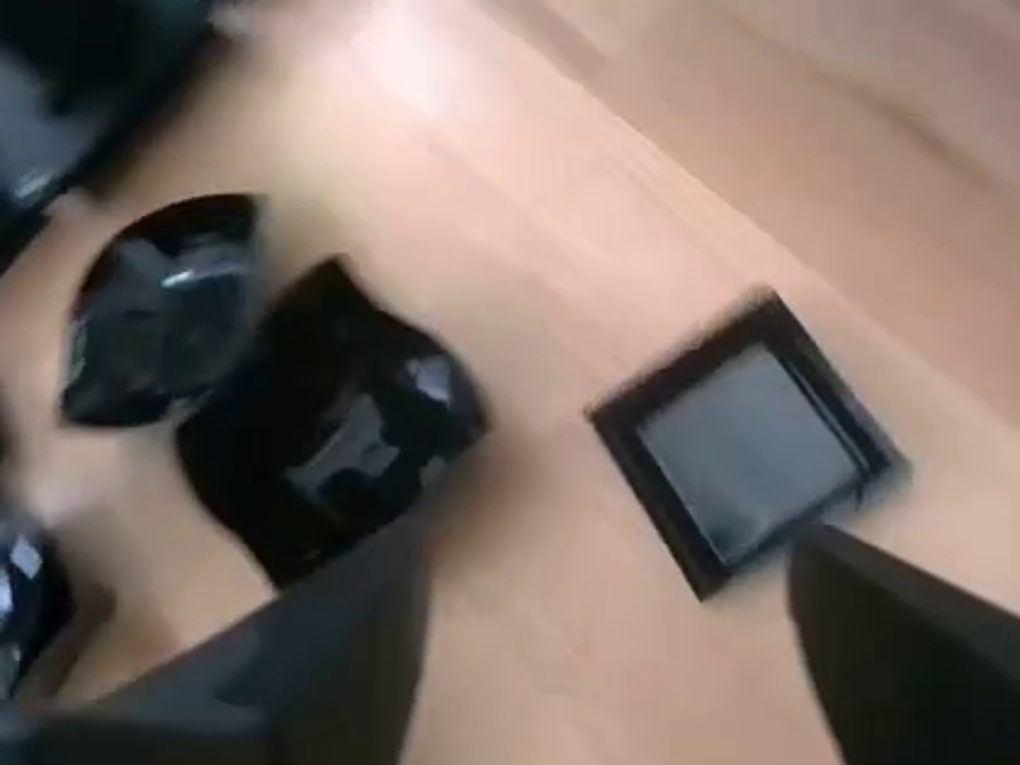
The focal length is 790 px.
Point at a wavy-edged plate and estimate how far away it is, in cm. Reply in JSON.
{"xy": [338, 438], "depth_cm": 25.5}
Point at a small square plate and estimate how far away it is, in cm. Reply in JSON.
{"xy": [749, 443], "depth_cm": 22.2}
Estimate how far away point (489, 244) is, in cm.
27.8
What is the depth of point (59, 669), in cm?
29.1
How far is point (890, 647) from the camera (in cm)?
8.2
